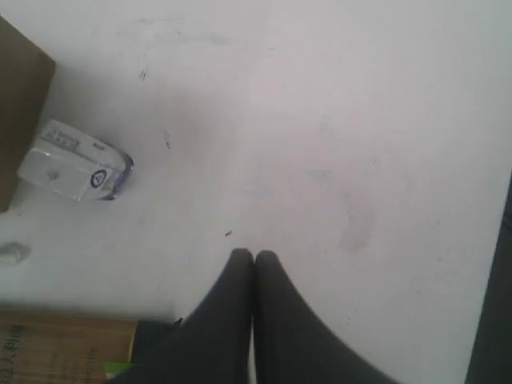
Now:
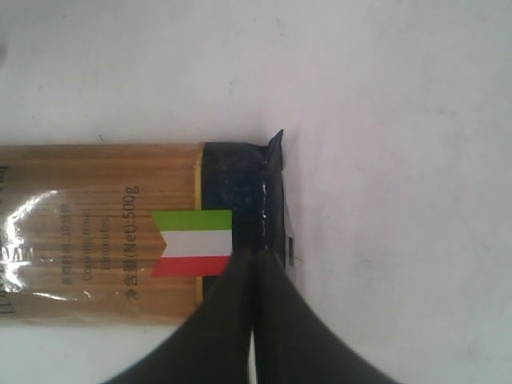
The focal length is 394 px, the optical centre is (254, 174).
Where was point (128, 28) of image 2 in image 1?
[105, 246]
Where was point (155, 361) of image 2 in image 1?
on the gripper
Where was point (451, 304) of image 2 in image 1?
out of view
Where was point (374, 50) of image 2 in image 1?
hidden
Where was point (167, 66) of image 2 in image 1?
[124, 269]
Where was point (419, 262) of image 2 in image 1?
out of view
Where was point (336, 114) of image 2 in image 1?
hidden
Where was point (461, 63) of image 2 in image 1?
hidden
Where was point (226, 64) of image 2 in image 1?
[157, 272]
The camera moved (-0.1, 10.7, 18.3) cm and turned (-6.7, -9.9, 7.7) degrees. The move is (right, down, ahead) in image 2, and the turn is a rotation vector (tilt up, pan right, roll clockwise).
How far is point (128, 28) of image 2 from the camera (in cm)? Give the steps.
Same point in image 1: (105, 246)
Lens distortion: small
With the camera's turn undone = (105, 246) rotated by (6.7, 9.9, -7.7) degrees = (187, 211)
Shift in y = 211 - 28 = 183 px
Pixels from centre = 211 - 174 = 37 px
Depth = (focal length · move down - pixels from centre · move ahead) / shift = (394 · 10.7 - 37 · 18.3) / 183 = (4215.8 - 677.1) / 183 = 3538.7 / 183 = 19.3 cm
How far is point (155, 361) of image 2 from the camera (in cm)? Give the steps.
Same point in image 1: it moves with the camera, so can't triangulate
Depth ≈ 6.4 cm
